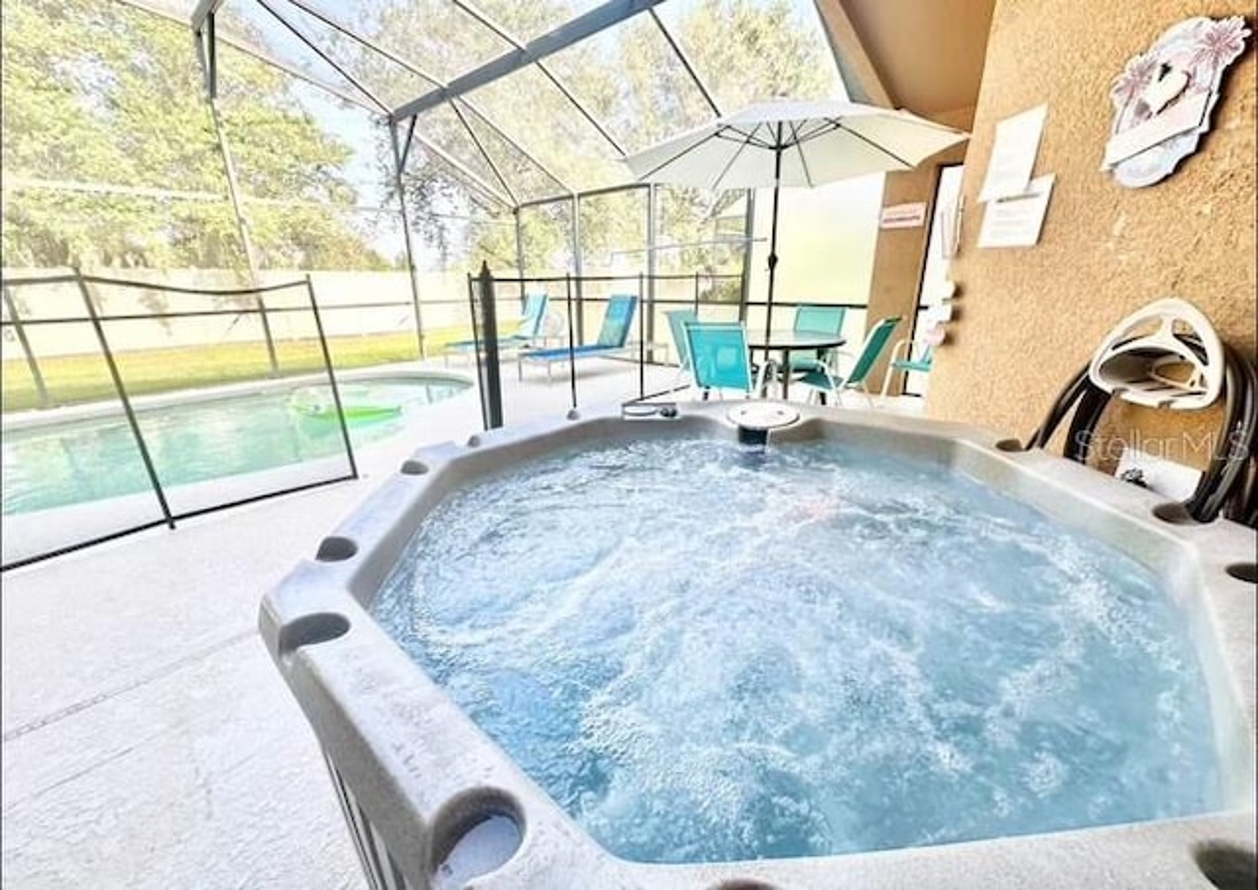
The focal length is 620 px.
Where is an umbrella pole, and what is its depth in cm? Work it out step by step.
Pixel: (773, 230)
Edge pixels: (767, 334), (779, 124)
Apparent span = sqrt((779 - 767)^2 + (334 - 124)^2) = 210 px
True span: about 161.5 cm
Distance = focal length * true span / apparent span = 620 * 161.5 / 210 = 476.8 cm
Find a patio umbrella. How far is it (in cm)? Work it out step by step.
Pixel: (791, 152)
Edge pixels: (629, 167), (968, 136)
Apparent span = sqrt((968 - 629)^2 + (167 - 136)^2) = 340 px
True span: about 249.6 cm
Distance = focal length * true span / apparent span = 620 * 249.6 / 340 = 455.2 cm
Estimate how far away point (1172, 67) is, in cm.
246.8
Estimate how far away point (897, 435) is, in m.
3.419
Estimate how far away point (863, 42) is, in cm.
489.8
